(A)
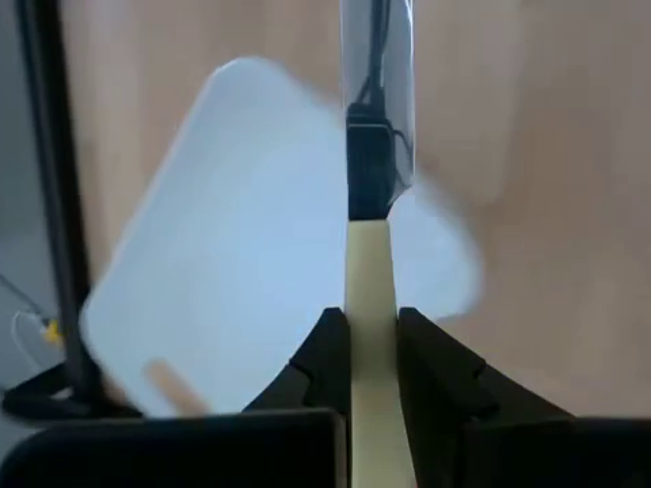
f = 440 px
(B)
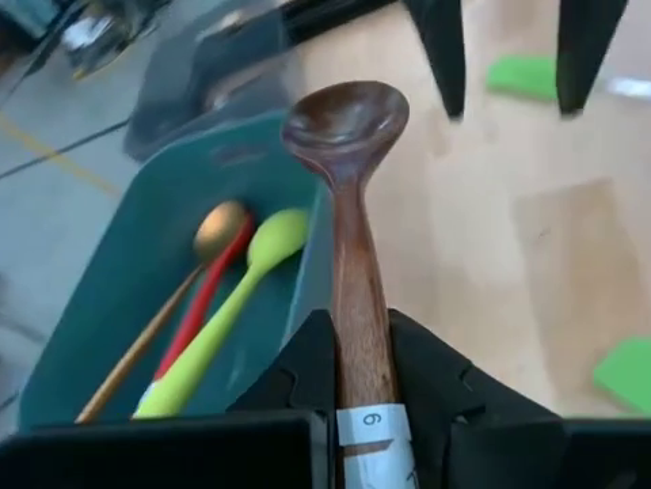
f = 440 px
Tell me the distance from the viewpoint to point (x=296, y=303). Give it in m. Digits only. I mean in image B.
0.219
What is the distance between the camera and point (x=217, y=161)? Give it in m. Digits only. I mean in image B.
0.305
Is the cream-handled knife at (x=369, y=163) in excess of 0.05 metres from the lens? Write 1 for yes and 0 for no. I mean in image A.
1
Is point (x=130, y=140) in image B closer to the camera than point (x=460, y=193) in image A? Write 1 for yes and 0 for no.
0
